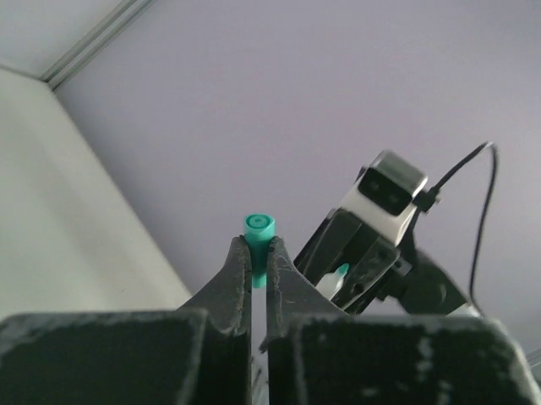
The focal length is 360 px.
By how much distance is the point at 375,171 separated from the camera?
0.279 meters

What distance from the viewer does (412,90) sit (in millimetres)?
688

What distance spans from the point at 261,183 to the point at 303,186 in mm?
85

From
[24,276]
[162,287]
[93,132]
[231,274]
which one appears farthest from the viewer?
[93,132]

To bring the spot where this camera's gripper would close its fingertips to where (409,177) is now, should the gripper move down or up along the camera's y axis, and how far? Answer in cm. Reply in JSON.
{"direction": "up", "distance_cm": 3.7}

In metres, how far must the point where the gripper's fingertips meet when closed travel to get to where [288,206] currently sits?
0.594

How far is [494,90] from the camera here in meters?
0.667

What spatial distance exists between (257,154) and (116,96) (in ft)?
1.080

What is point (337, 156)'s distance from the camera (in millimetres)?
720

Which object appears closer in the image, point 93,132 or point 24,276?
point 24,276

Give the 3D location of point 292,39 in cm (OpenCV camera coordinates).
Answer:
(4.2, -32.0, 71.1)

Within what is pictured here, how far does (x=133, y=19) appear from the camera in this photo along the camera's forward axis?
0.744m

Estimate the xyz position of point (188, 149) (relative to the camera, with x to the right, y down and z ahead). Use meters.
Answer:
(-0.171, -0.110, 0.758)

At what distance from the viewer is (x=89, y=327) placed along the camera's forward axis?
0.033 metres

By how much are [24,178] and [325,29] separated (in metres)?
0.580

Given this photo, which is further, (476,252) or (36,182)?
(476,252)

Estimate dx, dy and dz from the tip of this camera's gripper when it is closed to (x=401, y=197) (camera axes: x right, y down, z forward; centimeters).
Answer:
(10.5, -2.3, 13.3)

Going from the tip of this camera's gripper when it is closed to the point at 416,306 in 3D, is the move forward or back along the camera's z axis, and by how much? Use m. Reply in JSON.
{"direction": "forward", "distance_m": 0.205}

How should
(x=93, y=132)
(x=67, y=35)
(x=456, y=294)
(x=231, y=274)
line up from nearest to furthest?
(x=231, y=274)
(x=456, y=294)
(x=67, y=35)
(x=93, y=132)

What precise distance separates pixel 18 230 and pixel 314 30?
603mm

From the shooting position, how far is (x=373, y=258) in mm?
280

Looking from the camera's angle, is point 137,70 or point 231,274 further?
point 137,70

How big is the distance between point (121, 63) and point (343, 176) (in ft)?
1.707

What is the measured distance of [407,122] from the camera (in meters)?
0.695

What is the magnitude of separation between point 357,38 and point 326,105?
0.451ft

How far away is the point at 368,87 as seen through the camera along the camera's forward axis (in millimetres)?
700

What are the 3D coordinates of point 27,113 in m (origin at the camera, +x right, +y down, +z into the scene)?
(-0.421, -0.155, 0.619)
